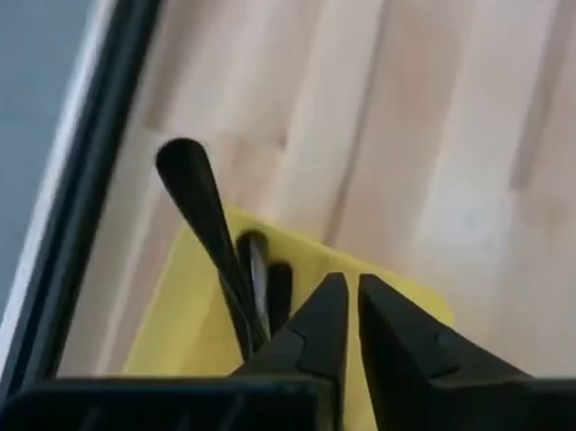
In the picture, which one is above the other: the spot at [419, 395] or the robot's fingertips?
the robot's fingertips

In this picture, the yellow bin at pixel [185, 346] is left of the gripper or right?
left

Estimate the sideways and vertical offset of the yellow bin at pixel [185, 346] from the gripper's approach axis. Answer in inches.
left by 3.4 inches and down by 3.9 inches

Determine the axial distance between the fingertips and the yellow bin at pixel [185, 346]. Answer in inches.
4.2 inches

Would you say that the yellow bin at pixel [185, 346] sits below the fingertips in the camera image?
yes

